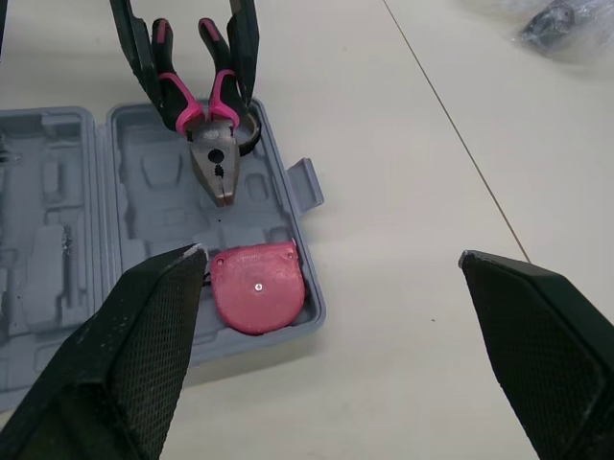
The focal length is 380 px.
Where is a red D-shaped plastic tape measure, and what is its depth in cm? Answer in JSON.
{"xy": [256, 280], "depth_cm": 23.1}
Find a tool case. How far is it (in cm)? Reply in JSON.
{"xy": [107, 196], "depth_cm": 24.1}
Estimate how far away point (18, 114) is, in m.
0.254
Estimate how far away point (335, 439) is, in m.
0.220
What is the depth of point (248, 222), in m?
0.264
